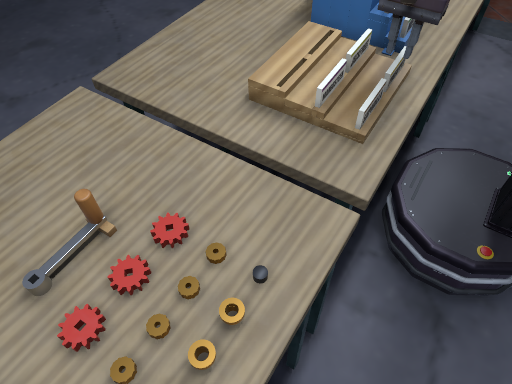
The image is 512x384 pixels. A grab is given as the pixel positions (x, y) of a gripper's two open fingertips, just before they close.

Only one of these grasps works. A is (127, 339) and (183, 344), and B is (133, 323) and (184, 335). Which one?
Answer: B

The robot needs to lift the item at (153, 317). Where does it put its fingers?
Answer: [[140, 340], [176, 316]]

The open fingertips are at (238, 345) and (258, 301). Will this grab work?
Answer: No

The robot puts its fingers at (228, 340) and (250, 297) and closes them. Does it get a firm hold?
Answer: Yes

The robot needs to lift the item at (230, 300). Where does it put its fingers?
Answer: [[212, 319], [253, 311]]

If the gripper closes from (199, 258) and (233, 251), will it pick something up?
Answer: Yes

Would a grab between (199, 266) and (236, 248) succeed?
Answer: Yes

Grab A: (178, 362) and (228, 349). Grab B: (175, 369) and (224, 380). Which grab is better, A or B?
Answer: A

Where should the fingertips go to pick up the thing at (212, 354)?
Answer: [[183, 368], [223, 347]]

